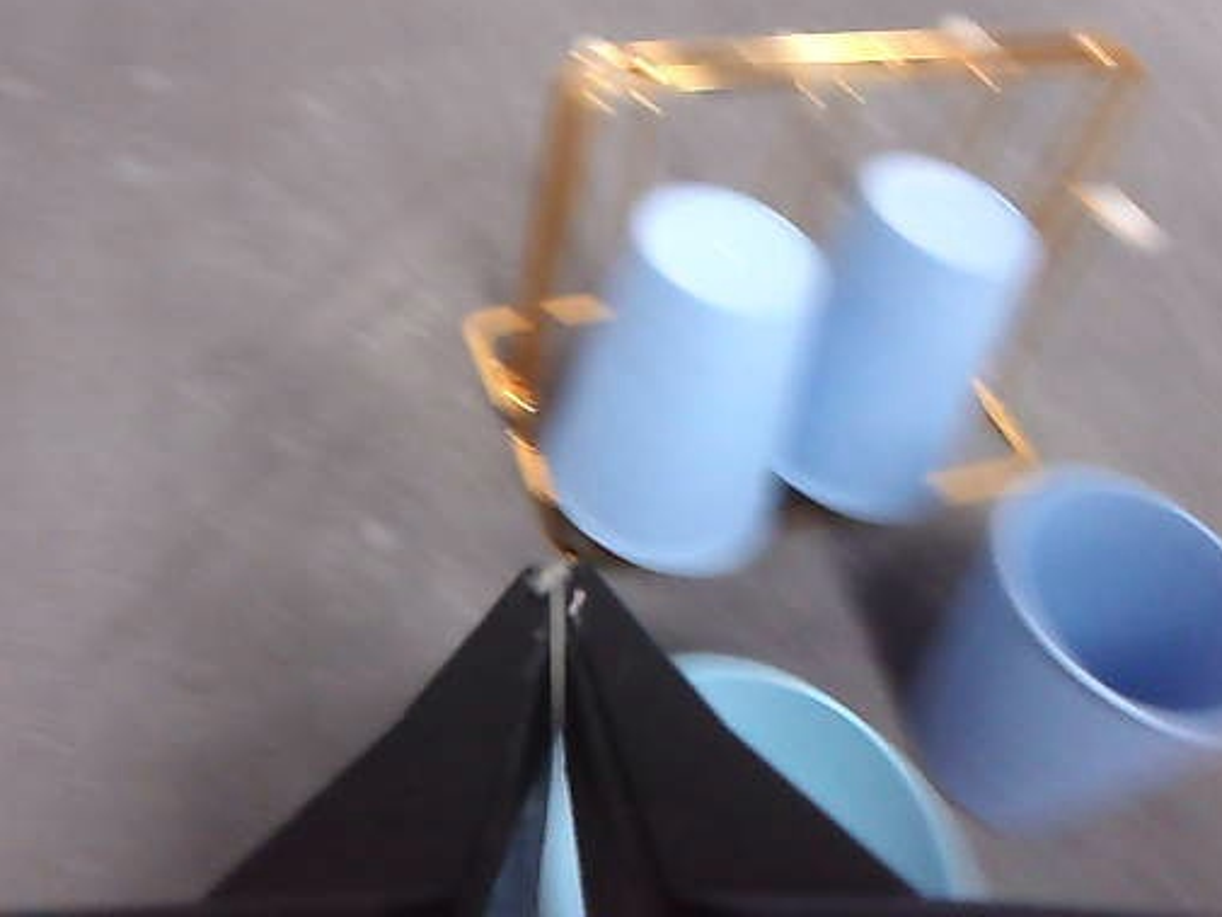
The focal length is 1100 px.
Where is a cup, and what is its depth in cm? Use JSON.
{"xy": [1111, 652], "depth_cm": 38.5}
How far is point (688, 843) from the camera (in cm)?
7.2
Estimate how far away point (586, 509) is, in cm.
37.6
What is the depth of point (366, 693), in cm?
37.6
